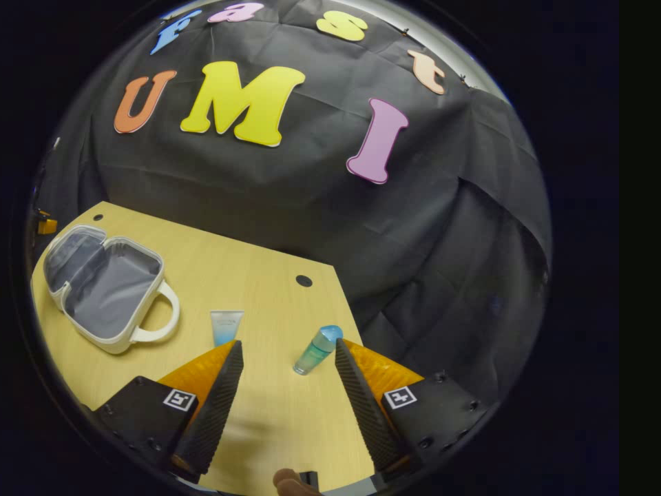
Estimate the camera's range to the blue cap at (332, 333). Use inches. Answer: 12.9 in.
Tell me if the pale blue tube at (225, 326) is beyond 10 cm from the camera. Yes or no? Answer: Yes.
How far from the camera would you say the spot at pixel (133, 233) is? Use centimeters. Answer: 53.3 cm.
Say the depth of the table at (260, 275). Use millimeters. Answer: 650 mm.
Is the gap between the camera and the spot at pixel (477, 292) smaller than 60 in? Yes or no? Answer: Yes.
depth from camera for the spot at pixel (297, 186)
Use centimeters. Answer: 71.9 cm.
